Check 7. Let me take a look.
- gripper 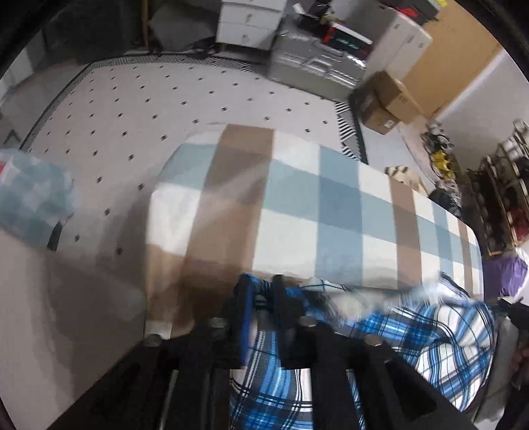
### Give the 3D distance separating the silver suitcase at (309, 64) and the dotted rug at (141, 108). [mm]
823mm.

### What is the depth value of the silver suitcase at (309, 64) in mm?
851mm.

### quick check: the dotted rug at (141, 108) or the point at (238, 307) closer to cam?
The point at (238, 307).

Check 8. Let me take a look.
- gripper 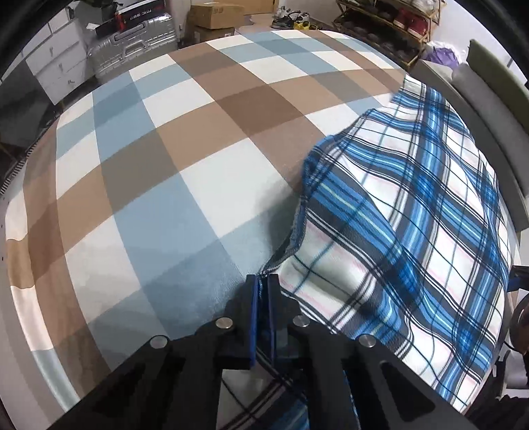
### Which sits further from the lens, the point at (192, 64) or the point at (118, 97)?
The point at (192, 64).

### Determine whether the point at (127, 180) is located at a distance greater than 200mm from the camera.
No.

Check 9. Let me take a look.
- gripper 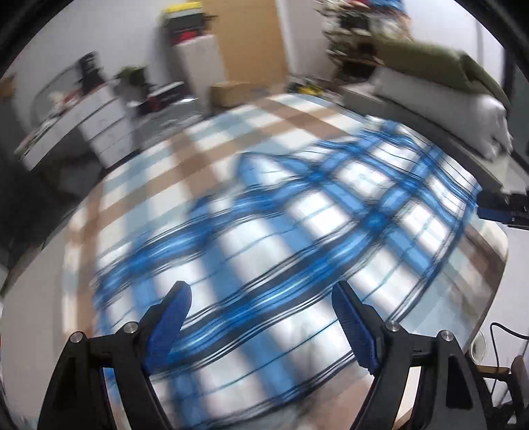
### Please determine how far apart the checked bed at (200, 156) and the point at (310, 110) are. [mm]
257mm.

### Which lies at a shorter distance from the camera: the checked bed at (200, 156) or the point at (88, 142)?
The checked bed at (200, 156).

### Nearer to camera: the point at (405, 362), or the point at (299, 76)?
The point at (405, 362).

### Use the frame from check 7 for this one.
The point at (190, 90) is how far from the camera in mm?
842mm.

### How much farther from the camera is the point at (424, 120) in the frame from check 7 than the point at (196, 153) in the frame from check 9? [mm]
1184mm.

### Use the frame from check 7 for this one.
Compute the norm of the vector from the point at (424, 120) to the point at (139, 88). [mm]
2410mm.

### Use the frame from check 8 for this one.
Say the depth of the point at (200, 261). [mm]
118mm.

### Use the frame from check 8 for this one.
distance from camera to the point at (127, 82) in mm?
179mm.

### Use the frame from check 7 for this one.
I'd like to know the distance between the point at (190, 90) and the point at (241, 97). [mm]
248mm.

